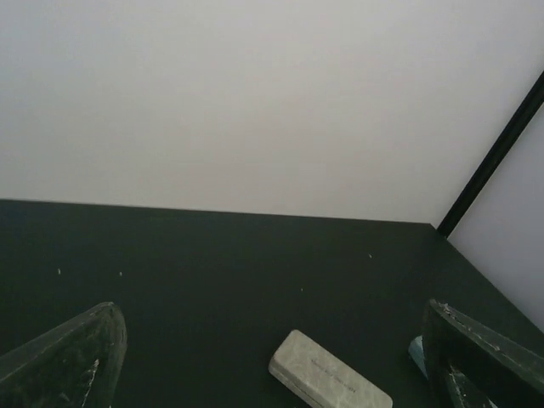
Q: The surface at (517, 299): more than 300 millimetres from the lens or not? Answer yes or no.
A: yes
Q: Please compute the straight-line distance between the surface at (517, 299) and the surface at (458, 60). Spell it out.
A: five hundred eighty-six millimetres
Q: Compute the depth of the surface at (458, 60) in camera coordinates. Spell it out.
A: six hundred ninety-three millimetres
Q: Work out which of the surface at (28, 371) and the surface at (202, 310) is closer to the camera.
A: the surface at (28, 371)
Q: Please compute the straight-line distance between the surface at (12, 171) and the surface at (209, 146). Spell it out.
A: three hundred forty-six millimetres
Q: Report the depth value at the surface at (123, 290). Spell it out.
A: five hundred five millimetres
Q: Let me know the depth of the surface at (209, 146). Spell it out.
A: six hundred fifty-six millimetres
